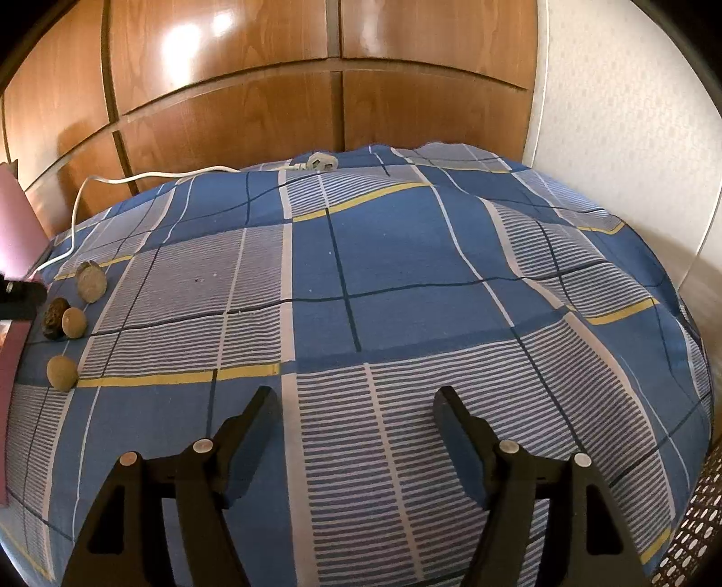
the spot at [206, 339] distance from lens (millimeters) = 145
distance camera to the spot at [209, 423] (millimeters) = 110
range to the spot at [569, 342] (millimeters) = 128
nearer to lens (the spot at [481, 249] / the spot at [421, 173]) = spot at [481, 249]
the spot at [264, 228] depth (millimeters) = 228
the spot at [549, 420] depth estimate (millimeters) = 105
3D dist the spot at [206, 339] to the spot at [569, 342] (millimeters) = 214
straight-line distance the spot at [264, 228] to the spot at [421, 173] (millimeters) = 214
